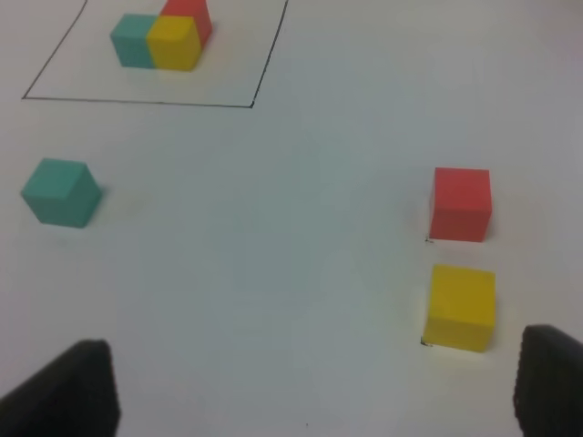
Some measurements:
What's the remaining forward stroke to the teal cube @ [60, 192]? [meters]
0.325 m or so.
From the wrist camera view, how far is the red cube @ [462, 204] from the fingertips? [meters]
About 0.312 m.
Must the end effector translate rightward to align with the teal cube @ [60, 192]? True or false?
false
